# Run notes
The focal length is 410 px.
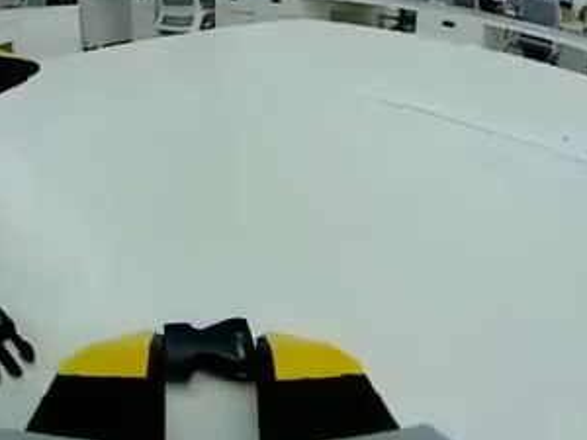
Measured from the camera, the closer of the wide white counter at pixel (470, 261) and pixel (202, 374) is pixel (202, 374).
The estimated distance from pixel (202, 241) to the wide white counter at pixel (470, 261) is 128mm.
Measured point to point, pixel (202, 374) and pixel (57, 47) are 2143mm apart.
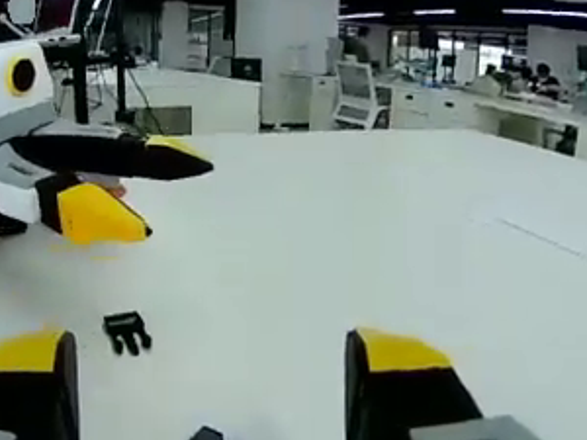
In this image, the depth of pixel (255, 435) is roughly 154mm.
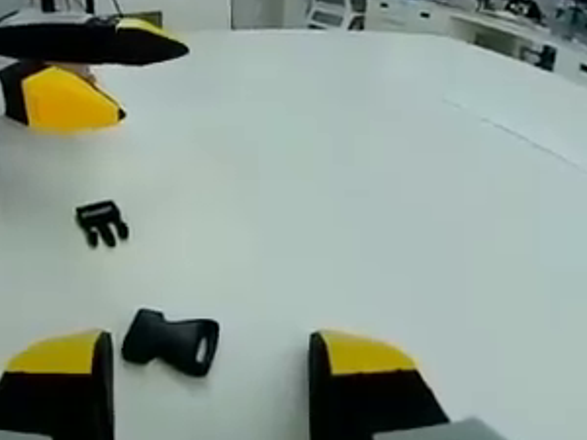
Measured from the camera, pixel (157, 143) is 266mm away.
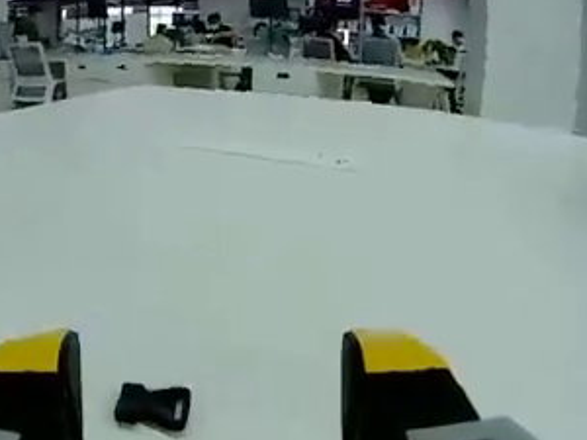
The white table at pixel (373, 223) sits 369mm from the camera.
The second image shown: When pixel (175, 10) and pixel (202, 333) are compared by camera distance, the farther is pixel (175, 10).
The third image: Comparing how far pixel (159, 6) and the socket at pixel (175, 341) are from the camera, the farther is pixel (159, 6).
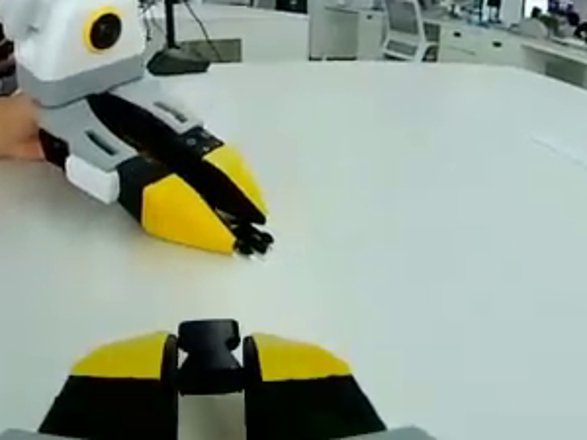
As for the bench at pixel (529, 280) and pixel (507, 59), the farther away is pixel (507, 59).
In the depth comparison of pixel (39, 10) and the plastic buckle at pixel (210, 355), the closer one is the plastic buckle at pixel (210, 355).
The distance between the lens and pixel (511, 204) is 280mm.
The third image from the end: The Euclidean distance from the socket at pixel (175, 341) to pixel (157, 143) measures 171mm.
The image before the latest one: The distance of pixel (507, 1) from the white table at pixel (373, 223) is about 2582mm.
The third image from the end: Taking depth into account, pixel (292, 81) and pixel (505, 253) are 306mm apart.
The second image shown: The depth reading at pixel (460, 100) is 2714mm.
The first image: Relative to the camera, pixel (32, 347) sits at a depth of 116mm.
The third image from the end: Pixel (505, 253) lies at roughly 205mm from the camera.
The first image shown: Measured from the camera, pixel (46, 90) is 385mm away.
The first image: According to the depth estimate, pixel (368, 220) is 212mm from the camera.
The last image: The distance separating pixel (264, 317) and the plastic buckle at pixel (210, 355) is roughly 44mm.
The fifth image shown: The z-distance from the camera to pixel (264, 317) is 171mm.
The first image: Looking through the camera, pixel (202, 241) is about 187mm away.
